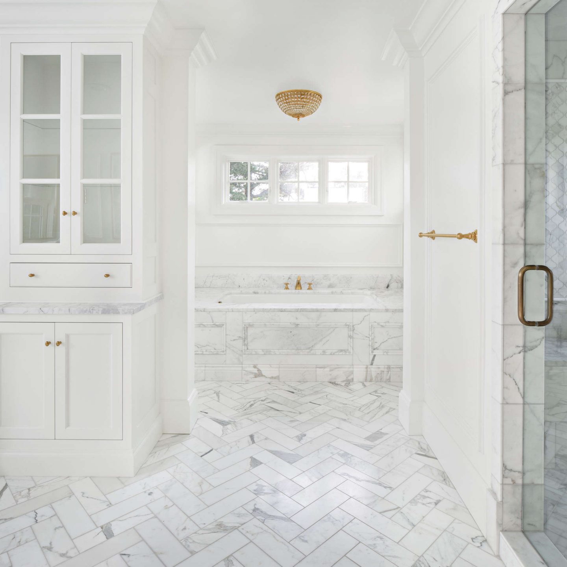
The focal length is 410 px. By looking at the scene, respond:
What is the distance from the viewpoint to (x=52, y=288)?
2.08 m

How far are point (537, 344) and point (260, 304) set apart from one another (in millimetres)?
2330

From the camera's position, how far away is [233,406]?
288cm

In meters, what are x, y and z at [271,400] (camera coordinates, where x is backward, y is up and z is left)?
(-2.99, -0.86, 0.09)

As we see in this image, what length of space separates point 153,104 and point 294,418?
208cm

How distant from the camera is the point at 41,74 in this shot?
205 centimetres

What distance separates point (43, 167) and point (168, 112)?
757mm

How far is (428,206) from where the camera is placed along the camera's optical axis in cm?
233

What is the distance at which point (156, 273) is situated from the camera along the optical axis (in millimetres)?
2363

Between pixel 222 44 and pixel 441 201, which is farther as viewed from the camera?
pixel 222 44

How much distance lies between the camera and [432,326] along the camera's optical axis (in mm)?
2277

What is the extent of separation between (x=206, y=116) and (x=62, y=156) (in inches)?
92.1

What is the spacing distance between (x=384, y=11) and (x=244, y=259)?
9.32 ft

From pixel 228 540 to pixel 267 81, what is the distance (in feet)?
9.88

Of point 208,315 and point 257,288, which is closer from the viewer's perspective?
point 208,315

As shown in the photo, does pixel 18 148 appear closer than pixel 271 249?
Yes

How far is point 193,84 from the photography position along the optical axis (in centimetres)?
255

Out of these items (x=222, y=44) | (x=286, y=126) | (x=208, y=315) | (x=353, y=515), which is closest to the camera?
(x=353, y=515)

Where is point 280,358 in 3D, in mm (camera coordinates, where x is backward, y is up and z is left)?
(-3406, -629, 21)

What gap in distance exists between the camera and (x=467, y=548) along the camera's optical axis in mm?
1505

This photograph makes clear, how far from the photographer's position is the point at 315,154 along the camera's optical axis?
4.51 metres

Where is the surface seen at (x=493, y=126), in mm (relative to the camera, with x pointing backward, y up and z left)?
(-1504, 576, -773)

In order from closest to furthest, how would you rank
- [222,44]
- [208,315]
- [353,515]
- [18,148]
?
[353,515] < [18,148] < [222,44] < [208,315]
